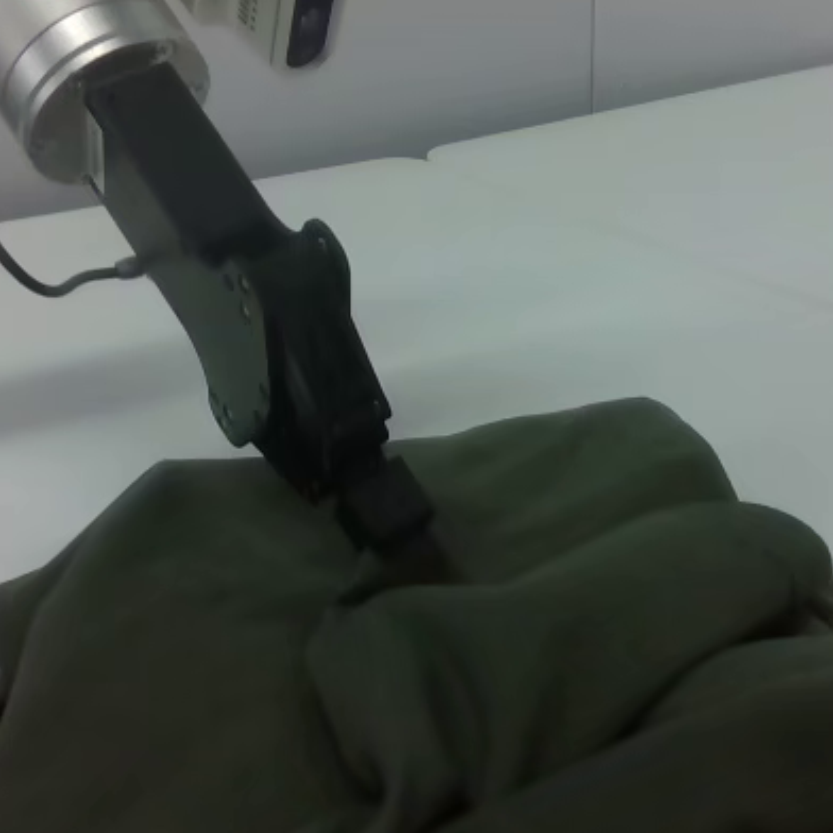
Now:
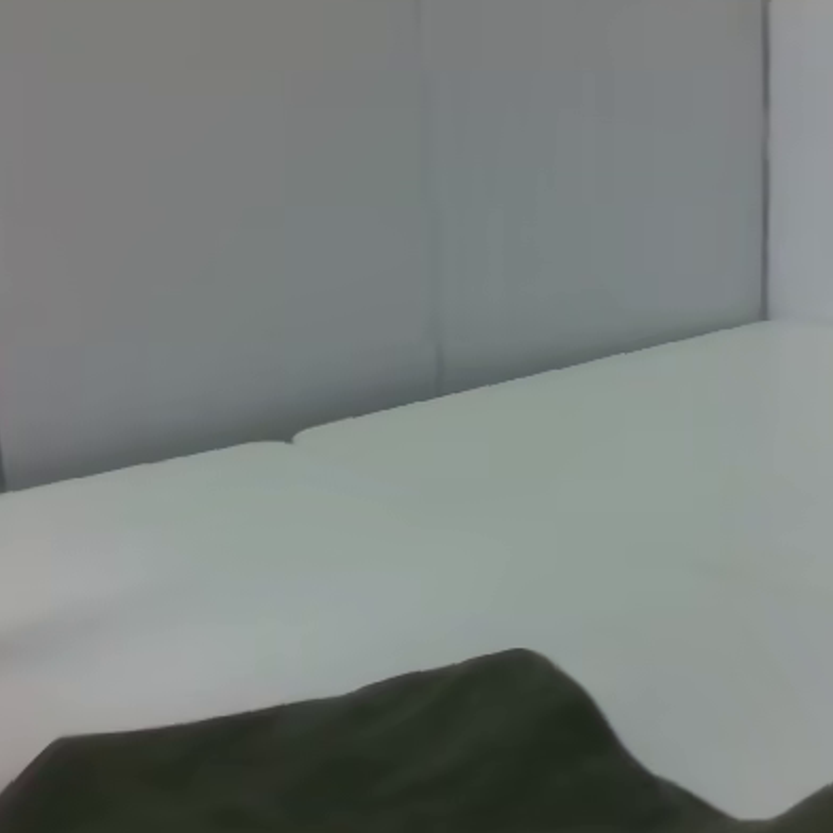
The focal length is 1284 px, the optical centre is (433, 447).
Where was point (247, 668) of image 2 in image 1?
hidden
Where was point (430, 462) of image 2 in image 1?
[571, 186]
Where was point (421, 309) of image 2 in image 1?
[574, 15]
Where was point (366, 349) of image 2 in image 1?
[512, 59]
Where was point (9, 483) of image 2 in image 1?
hidden
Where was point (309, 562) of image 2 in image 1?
[436, 288]
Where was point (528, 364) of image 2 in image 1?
[687, 81]
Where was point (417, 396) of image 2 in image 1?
[563, 113]
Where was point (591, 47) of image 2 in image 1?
out of view
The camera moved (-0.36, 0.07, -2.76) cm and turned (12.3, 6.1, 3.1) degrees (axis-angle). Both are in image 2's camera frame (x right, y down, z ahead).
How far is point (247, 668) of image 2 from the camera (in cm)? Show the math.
In image 1: hidden, so can't triangulate
Depth ≈ 56.7 cm
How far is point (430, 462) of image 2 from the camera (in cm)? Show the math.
In image 1: (571, 186)
Lens distortion: small
Corrected for the turn = (571, 186) rotated by (-12.3, -6.1, -3.1) degrees = (425, 463)
Disparity in x = 425 - 430 = -5 px, too small to triangulate
Depth ≈ 89.2 cm
